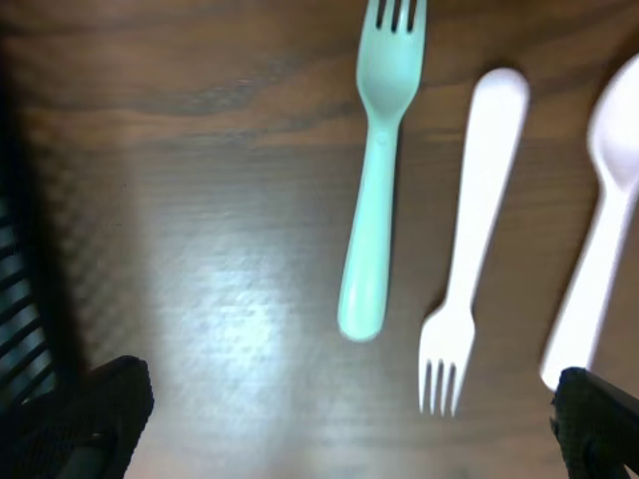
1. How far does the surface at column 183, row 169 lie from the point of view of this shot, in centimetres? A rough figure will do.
Depth: 19 centimetres.
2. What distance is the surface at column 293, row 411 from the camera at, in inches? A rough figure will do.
Estimated at 9 inches.
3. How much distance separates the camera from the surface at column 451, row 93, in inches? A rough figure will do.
About 7 inches from the camera.
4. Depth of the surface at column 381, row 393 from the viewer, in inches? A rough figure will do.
The camera is 9 inches from the surface at column 381, row 393.
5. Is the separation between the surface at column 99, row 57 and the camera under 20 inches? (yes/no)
Yes
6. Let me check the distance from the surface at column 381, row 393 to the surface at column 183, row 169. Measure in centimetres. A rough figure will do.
Close to 15 centimetres.
